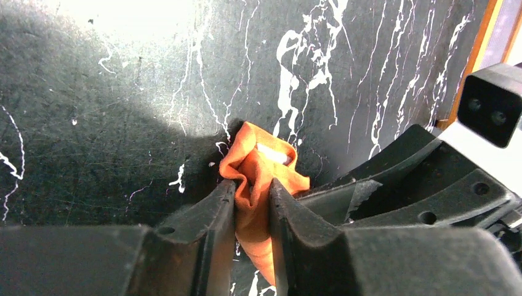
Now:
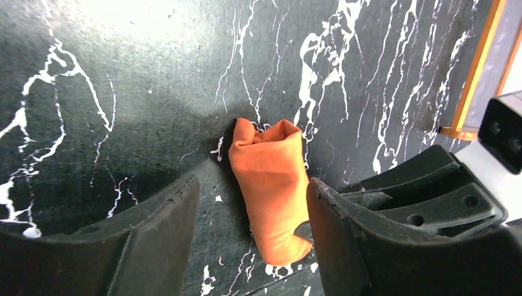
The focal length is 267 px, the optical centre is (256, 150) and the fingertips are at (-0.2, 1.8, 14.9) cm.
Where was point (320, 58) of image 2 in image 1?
[302, 59]
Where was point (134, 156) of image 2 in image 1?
[63, 204]
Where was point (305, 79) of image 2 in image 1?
[284, 86]
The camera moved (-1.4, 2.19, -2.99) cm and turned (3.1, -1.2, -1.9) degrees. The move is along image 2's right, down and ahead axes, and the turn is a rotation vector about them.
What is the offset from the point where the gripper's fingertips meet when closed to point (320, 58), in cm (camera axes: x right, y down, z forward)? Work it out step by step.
In image 1: (302, 59)
Lens distortion: small
With the camera's turn undone = (302, 59) rotated by (-3.1, 1.2, 1.9) degrees = (310, 76)
Disparity in y = 76 - 58 = 18 px
Pixels from centre = 76 - 150 = -74 px
Depth = (focal length * move down - pixels from centre * move ahead) / disparity = (267 * 2.19 - (-74) * (-2.99)) / 18 = (584.73 - 221.26) / 18 = 363.47 / 18 = 20.2 cm
Right of the camera = (x - centre x) * depth / focal length = (320 - 256) * 20.2 / 267 = 4.8 cm
Down from the camera = (y - centre y) * depth / focal length = (58 - 150) * 20.2 / 267 = -7.0 cm
From the fingertips = (right, down, depth) - fingertips = (4.8, -7.0, 20.2) - (-0.2, 1.8, 14.9) = (5.0, -8.8, 5.3) cm
If I closed now, would that point be between the fingertips? no
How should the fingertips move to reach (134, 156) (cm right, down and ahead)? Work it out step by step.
In image 1: (63, 204)
Lens distortion: small
With the camera's turn undone = (63, 204) rotated by (-3.1, 1.2, 1.9) degrees = (67, 212)
Disparity in x = 67 - 134 = -67 px
Pixels from centre = 67 - 256 = -189 px
Depth = (focal length * move right - pixels from centre * move ahead) / disparity = (267 * (-1.4) - (-189) * (-2.99)) / (-67) = (-373.8 - 565.11) / (-67) = -938.91 / (-67) = 14.0 cm
Right of the camera = (x - centre x) * depth / focal length = (134 - 256) * 14.0 / 267 = -6.4 cm
Down from the camera = (y - centre y) * depth / focal length = (156 - 150) * 14.0 / 267 = 0.3 cm
From the fingertips = (right, down, depth) - fingertips = (-6.4, 0.3, 14.0) - (-0.2, 1.8, 14.9) = (-6.2, -1.5, -0.9) cm
If I closed now, would that point be between the fingertips? no
